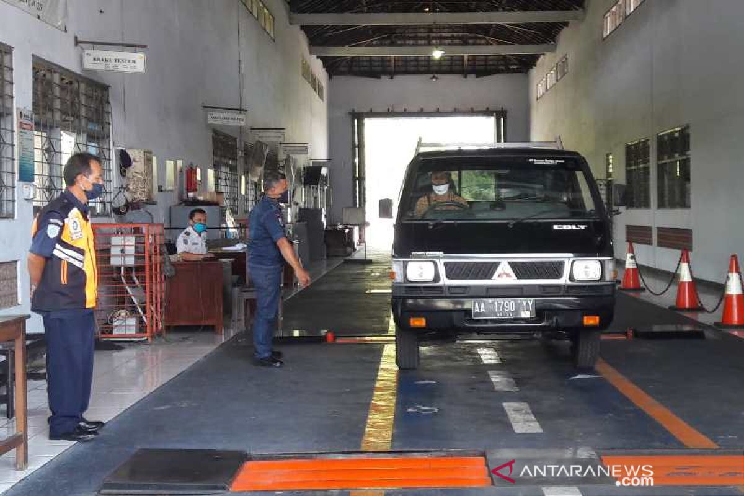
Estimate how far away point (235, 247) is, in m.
13.594
